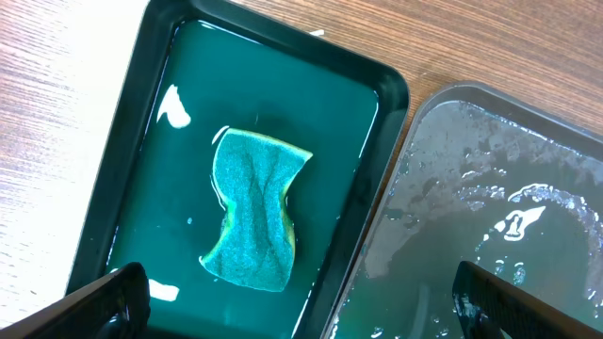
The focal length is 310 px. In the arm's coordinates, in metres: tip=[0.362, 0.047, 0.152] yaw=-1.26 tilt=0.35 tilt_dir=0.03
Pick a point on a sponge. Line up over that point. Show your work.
Sponge: pixel (251, 221)
Going straight down, the gripper lands at: (283, 194)
Offset right in the picture ≈ -0.023 m
Offset up in the picture ≈ -0.020 m
Picture right, in the arm's axes = (cos(yaw), sin(yaw)) = (cos(-1.26), sin(-1.26)) = (0.306, -0.952)
Picture up, in the arm's axes = (-sin(yaw), cos(yaw)) = (0.952, 0.306)
Move = offset right · picture right + offset up · picture up = -0.023 · (0.306, -0.952) + (-0.020) · (0.952, 0.306) = (-0.026, 0.016) m
New position = tip + move = (0.362, 0.047) + (-0.026, 0.016) = (0.336, 0.063) m
Distance to move = √((-0.026)² + 0.016²) = 0.031 m
Lined up before the move (within 0.02 m)? 0.031 ≥ 0.02, so no
